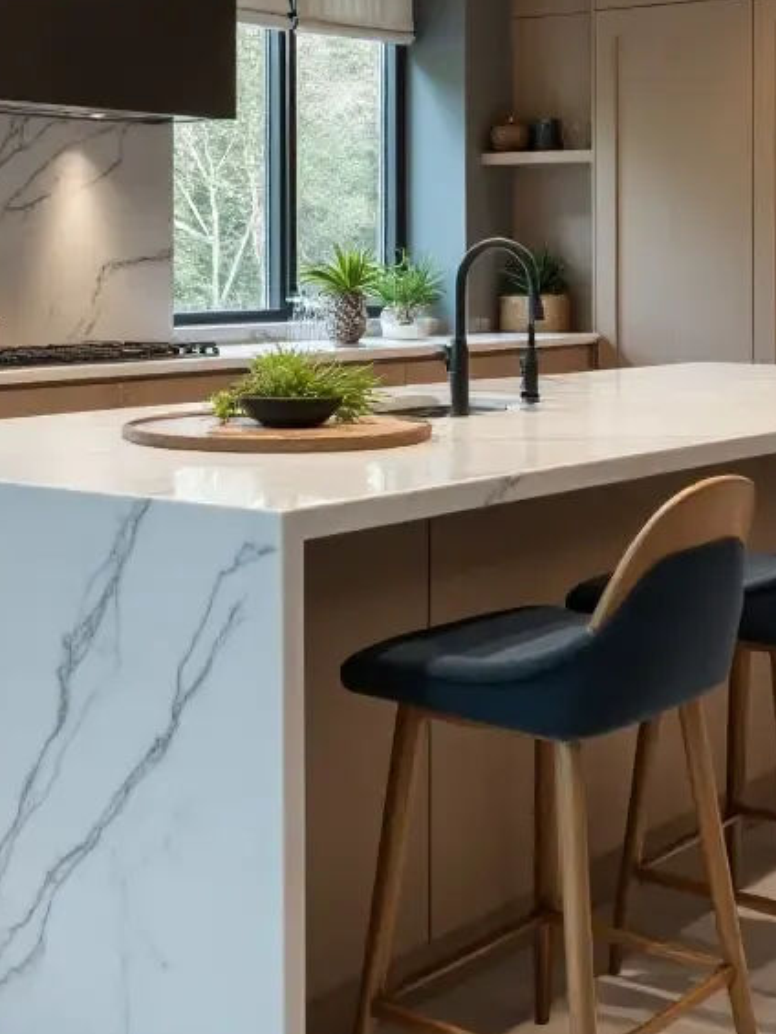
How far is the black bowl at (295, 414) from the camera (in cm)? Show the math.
Edge pixels: (239, 406), (339, 407)
Physical span ≈ 15.7 cm
Apparent span = √((339 - 239)² + (407 - 406)²) = 100 px
Focal length ≈ 1780 px
Distance = focal length · physical span / apparent span = 1780 · 15.7 / 100 = 279.5 cm
